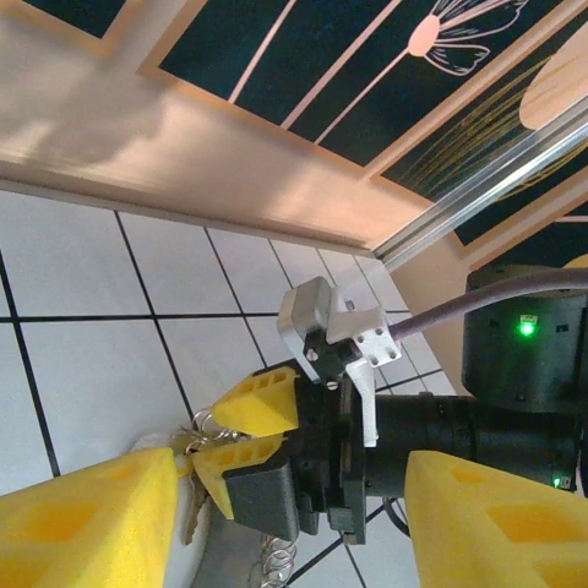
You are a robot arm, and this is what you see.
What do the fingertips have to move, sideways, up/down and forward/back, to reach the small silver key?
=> 5.6cm to the left, then 17.0cm down, then 14.7cm forward.
